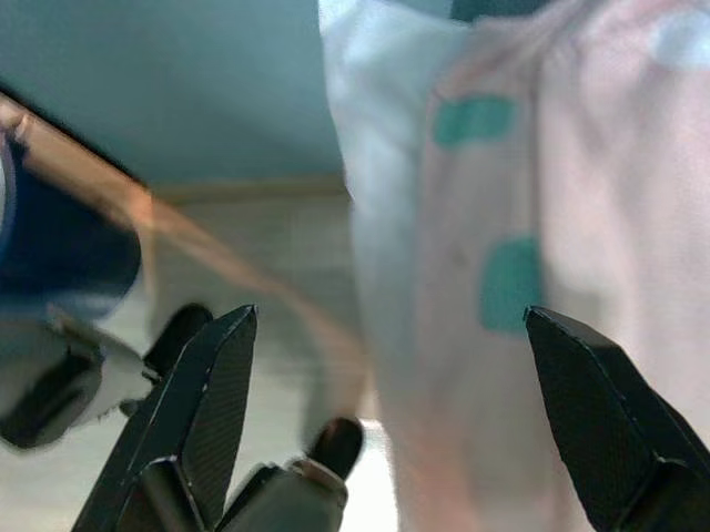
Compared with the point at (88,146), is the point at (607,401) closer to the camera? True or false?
True
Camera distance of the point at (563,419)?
91 millimetres
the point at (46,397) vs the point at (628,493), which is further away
The point at (46,397)
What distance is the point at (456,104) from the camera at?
196 millimetres
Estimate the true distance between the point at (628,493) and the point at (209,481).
69 millimetres
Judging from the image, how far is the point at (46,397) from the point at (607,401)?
413 millimetres
